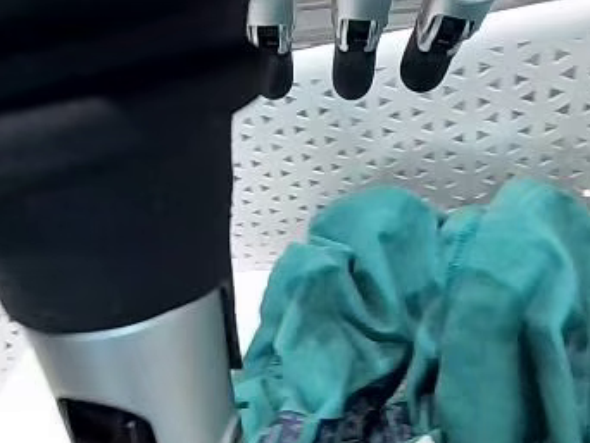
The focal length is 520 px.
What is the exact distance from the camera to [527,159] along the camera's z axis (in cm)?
23.8

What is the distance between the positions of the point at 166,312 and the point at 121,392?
0.01m

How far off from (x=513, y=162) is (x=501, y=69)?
0.04 metres

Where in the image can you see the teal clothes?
(504, 359)

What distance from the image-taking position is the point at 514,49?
0.706 ft

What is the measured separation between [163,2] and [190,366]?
42 mm

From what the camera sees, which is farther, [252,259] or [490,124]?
[252,259]

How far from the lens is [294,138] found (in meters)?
0.26

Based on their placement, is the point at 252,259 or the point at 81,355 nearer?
the point at 81,355

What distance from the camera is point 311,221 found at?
27.5 cm

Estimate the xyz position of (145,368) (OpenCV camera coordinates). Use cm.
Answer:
(-1.8, 1.8, 6.3)

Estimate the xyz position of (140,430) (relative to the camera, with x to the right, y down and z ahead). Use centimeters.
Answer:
(-2.0, 2.6, 6.5)

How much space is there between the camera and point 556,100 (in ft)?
0.73

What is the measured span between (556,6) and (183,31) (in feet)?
0.67

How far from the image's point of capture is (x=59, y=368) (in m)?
0.06

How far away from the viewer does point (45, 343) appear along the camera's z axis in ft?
0.20

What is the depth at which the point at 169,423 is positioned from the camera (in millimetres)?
67

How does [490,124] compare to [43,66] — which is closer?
[43,66]
